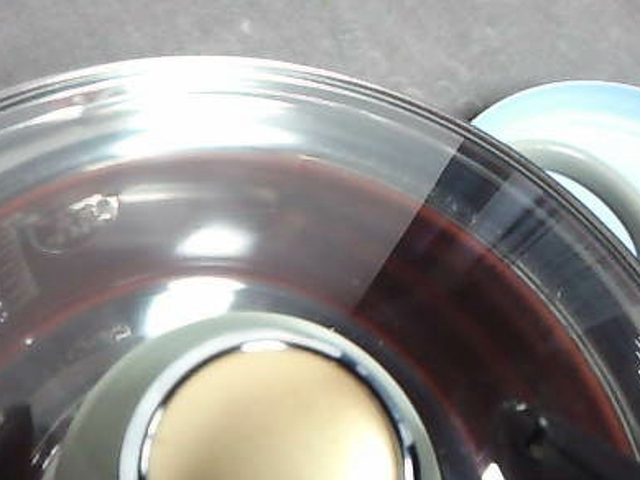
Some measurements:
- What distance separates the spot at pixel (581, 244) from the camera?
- approx. 20.6 centimeters
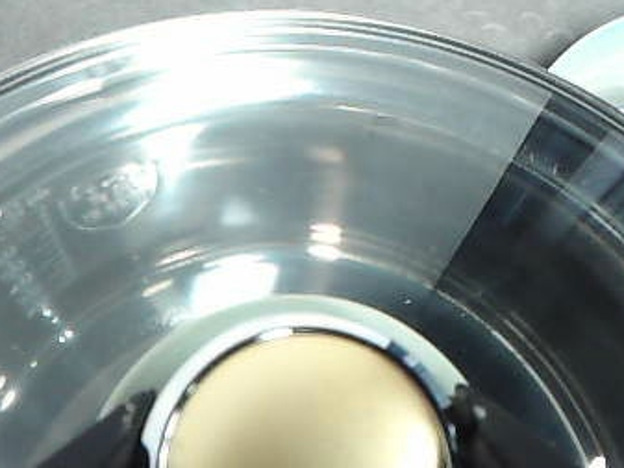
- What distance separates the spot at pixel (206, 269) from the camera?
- approx. 23.3 centimeters
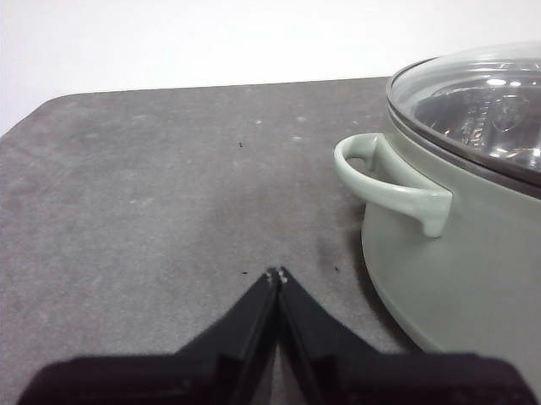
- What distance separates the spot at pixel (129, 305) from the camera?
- approx. 29.0 centimeters
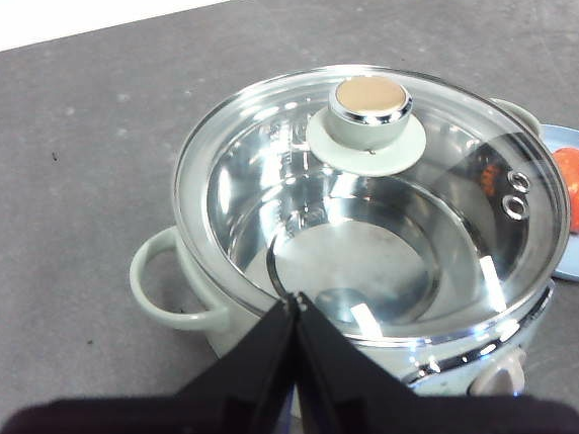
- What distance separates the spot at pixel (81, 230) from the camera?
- approx. 45.1 centimeters
